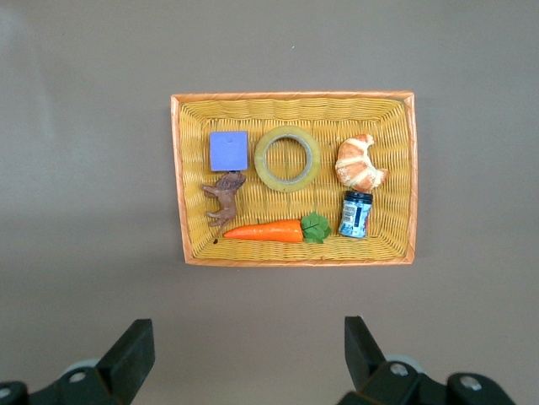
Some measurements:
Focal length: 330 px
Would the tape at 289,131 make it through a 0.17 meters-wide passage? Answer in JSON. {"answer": true}
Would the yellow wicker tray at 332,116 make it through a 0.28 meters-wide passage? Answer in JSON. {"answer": false}
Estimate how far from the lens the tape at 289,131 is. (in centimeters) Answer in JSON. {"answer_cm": 56.5}
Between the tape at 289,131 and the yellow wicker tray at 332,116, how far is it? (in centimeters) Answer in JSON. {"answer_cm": 8.0}
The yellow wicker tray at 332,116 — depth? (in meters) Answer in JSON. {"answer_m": 0.569}
